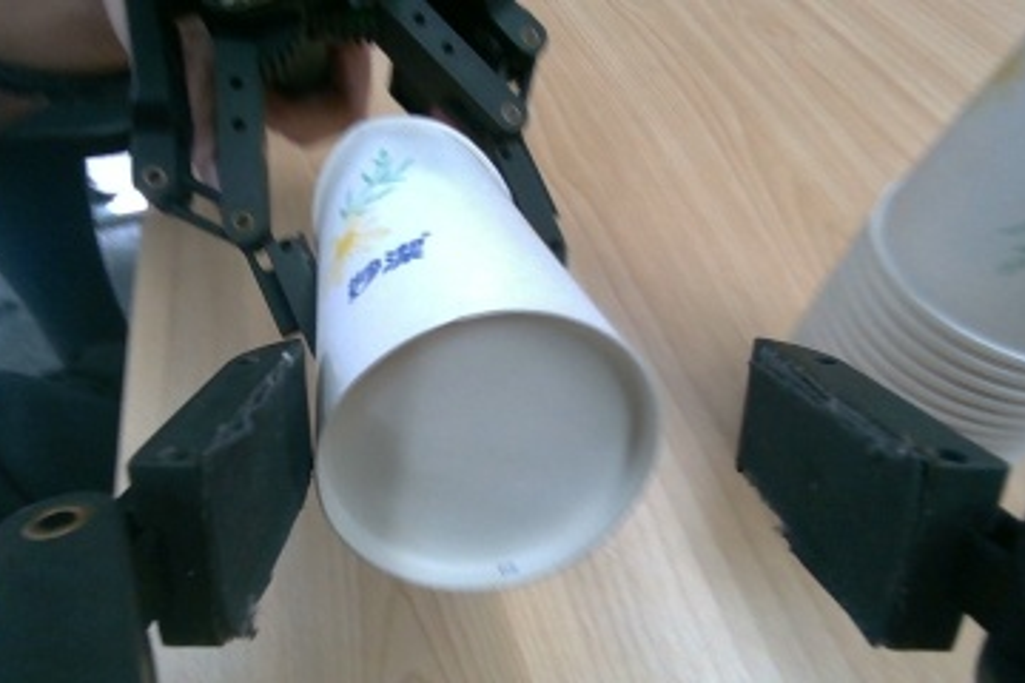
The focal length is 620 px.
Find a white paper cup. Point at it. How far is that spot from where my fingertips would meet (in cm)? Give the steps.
Where the fingertips would meet: at (520, 377), depth ~ 11.2 cm
White paper cup: at (488, 396), depth ~ 9.8 cm
Forward = object depth - fingertip depth = 9.8 - 11.2 = -1.4 cm
Right of the fingertips ~ -0.6 cm
Down from the fingertips ~ 0.2 cm
Straight-line distance = sqrt(forward**2 + right**2 + down**2) = sqrt((-1.4)**2 + (-0.6)**2 + 0.2**2) = 1.5 cm
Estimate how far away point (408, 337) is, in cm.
8.9
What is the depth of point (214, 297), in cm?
29.4
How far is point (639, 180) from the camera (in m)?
0.32
